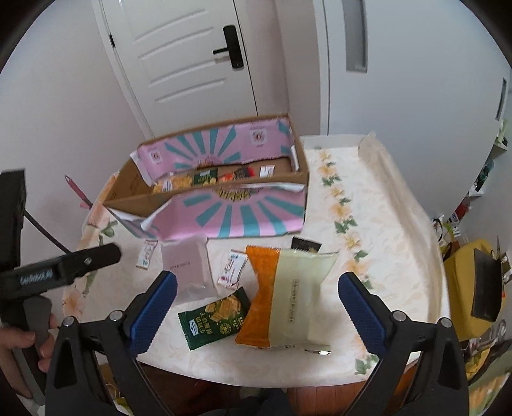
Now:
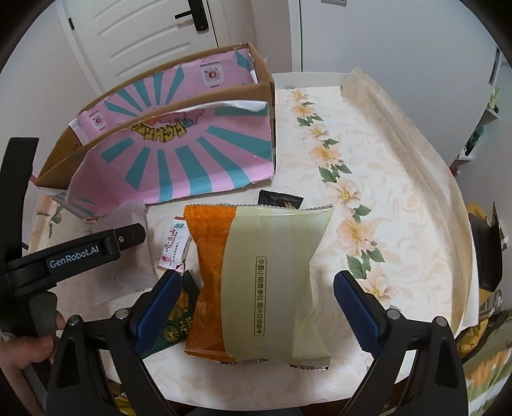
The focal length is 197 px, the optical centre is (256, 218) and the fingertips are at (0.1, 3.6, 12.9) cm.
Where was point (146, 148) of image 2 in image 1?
[219, 203]
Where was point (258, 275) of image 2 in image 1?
[293, 289]
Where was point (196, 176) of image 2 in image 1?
[250, 224]
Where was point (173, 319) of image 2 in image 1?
[228, 318]
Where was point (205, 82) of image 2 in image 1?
[252, 142]
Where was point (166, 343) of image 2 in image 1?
[221, 336]
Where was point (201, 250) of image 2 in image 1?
[260, 274]
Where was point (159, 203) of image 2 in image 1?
[218, 238]
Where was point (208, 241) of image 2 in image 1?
[264, 269]
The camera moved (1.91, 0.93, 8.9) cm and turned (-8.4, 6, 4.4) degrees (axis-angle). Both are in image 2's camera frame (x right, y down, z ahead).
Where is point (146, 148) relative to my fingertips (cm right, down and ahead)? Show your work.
Match in image 1: (219, 203)
Lens distortion: too large to triangulate
Depth by eye ≈ 13.7 cm
Right of the camera ≈ -9.1 cm
Down from the camera ≈ -5.8 cm
Offset = (right, down, depth) - fingertips = (-9.1, -5.8, 13.7) - (0.1, 3.6, 12.9) = (-9.2, -9.4, 0.8) cm
Is that point where the fingertips would close? no
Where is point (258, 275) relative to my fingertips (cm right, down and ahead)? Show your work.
Match in image 1: (293, 289)
Lens distortion: too large to triangulate
Depth by eye ≈ 9.7 cm
Right of the camera = (x - centre x) * depth / focal length = (258 - 256) * 9.7 / 197 = 0.1 cm
Down from the camera = (y - centre y) * depth / focal length = (275 - 218) * 9.7 / 197 = 2.8 cm
Offset = (right, down, depth) - fingertips = (0.1, 2.8, 9.7) - (0.1, 3.6, 12.9) = (0.0, -0.8, -3.2) cm
Is that point where the fingertips would close? maybe
